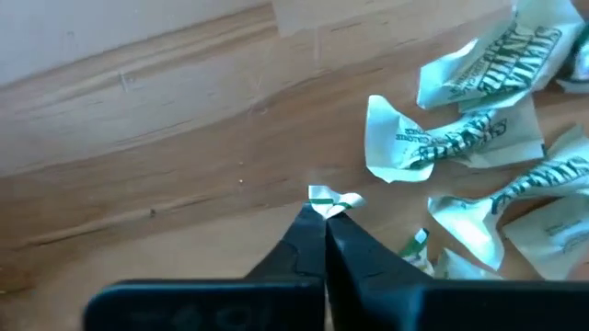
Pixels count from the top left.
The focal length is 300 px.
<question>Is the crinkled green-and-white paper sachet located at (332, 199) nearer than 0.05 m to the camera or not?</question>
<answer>No.</answer>
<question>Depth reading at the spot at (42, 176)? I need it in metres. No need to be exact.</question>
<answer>0.11 m.</answer>
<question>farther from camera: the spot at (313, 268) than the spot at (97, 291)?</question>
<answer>No.</answer>
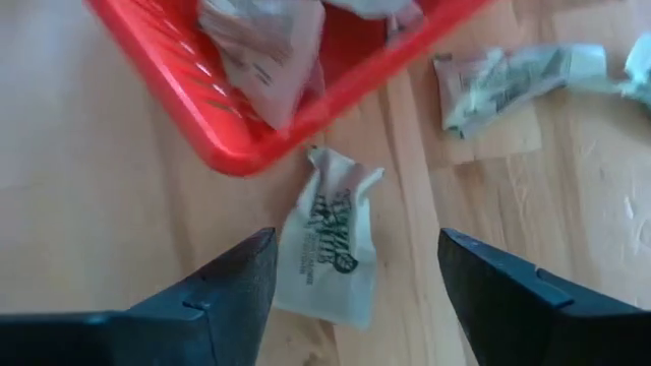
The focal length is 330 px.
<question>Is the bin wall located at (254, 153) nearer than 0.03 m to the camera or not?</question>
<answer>No.</answer>
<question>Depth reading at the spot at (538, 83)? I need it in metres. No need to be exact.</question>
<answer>0.12 m.</answer>
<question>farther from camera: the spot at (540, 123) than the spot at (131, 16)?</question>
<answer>Yes.</answer>
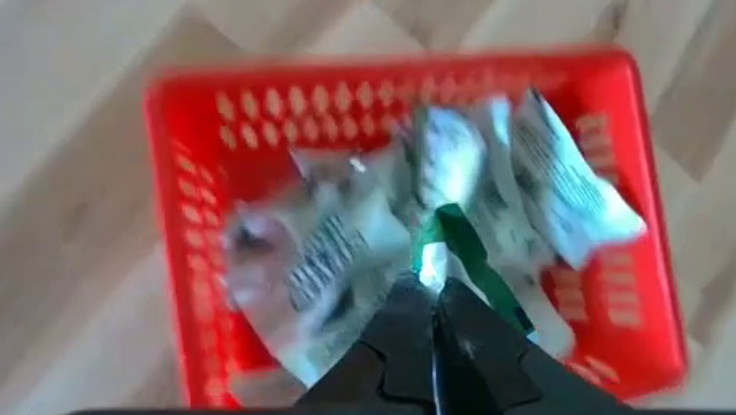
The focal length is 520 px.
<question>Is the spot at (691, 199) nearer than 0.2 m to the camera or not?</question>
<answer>No.</answer>
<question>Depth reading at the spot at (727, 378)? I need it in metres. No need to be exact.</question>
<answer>0.24 m.</answer>
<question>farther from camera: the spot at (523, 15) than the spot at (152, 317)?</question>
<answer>Yes.</answer>
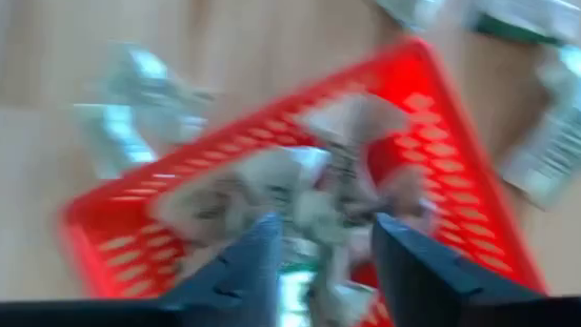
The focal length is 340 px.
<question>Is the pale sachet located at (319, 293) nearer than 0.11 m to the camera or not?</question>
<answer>No.</answer>
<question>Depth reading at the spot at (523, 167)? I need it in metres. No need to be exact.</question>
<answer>0.16 m.</answer>
